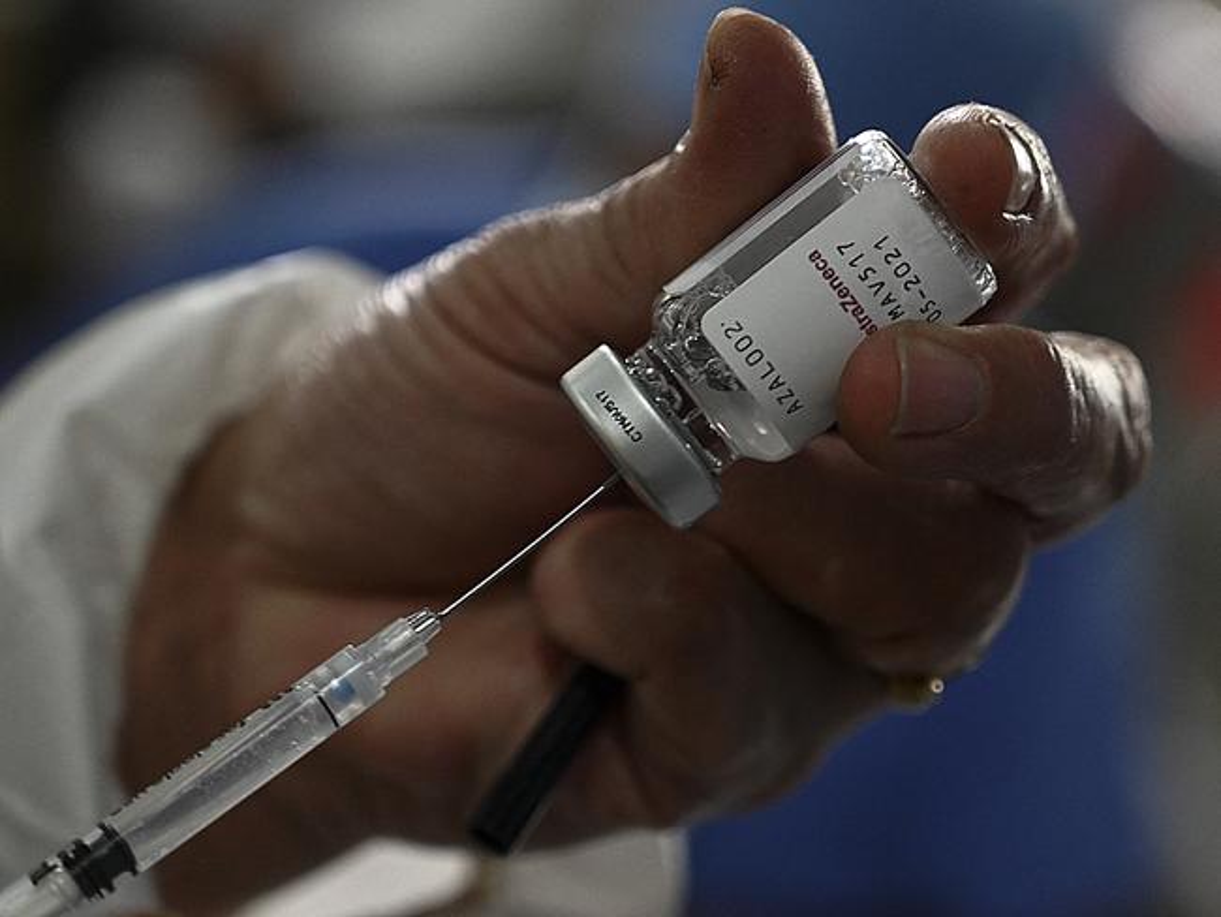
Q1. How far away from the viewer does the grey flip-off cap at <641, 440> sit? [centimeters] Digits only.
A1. 23.6

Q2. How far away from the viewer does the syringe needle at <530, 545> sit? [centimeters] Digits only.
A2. 26.9

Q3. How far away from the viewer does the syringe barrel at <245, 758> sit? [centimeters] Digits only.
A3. 25.1

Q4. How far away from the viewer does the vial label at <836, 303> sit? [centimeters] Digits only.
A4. 22.5

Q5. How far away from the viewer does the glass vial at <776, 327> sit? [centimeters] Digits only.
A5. 22.5

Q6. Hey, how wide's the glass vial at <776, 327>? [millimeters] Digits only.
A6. 21

